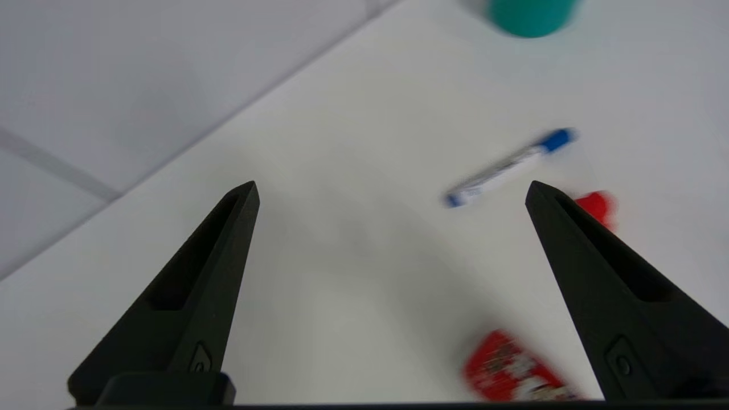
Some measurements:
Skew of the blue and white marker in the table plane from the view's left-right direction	27°
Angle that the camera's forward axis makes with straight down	26°
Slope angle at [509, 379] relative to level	2°
